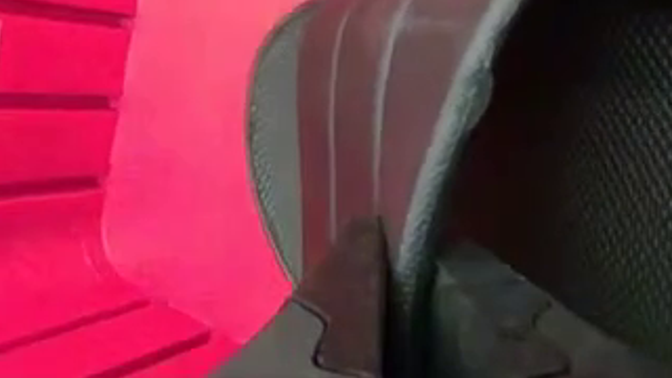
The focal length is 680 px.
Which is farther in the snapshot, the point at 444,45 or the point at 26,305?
the point at 26,305

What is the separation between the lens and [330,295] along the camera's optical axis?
0.247ft

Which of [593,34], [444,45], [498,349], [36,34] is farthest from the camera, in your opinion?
[36,34]

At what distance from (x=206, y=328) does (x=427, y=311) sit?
0.189 m

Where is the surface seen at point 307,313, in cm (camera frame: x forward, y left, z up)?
(7.1, 0.3, -1.3)

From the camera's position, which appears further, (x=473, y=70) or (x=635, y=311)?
(x=635, y=311)

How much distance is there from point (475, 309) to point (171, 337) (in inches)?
7.94

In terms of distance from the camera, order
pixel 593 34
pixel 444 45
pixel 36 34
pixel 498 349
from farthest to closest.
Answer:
1. pixel 36 34
2. pixel 593 34
3. pixel 444 45
4. pixel 498 349

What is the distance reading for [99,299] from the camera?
0.262 meters

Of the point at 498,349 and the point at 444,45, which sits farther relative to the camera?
the point at 444,45

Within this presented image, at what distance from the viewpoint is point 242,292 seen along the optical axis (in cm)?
25.6

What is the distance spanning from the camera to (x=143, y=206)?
0.891ft

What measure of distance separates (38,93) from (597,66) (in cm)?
19.2

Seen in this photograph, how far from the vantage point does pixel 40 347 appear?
0.231 meters

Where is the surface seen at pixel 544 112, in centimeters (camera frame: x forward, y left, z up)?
(12.9, -4.0, 1.5)

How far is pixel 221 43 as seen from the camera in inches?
9.56

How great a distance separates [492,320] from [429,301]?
1.7 centimetres

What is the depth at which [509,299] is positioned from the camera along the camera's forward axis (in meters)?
0.074

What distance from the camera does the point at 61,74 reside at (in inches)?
9.57

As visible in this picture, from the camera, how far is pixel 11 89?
0.229 m

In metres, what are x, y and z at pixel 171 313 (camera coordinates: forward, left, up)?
(0.267, 0.064, -0.048)

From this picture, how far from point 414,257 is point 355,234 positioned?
0.034ft

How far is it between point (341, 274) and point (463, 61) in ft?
0.099
